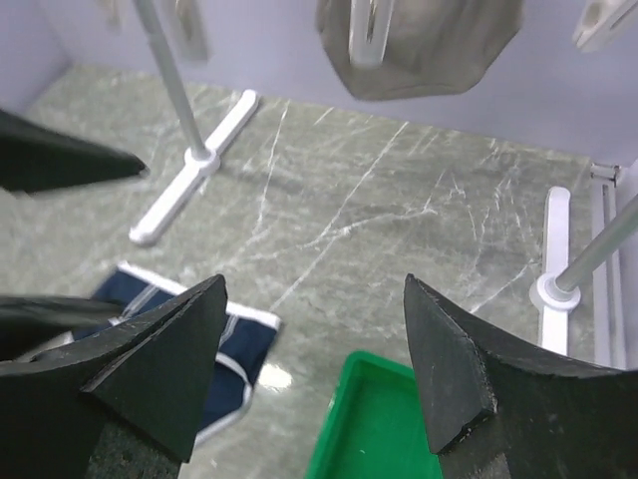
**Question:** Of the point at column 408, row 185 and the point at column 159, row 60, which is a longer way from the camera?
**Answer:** Of the two, the point at column 408, row 185 and the point at column 159, row 60, the farther is the point at column 408, row 185.

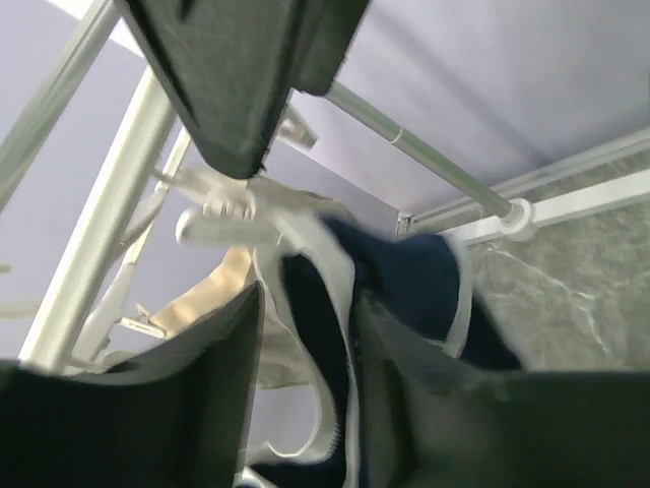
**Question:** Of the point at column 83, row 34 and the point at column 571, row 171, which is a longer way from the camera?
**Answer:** Of the two, the point at column 83, row 34 and the point at column 571, row 171, the farther is the point at column 571, row 171.

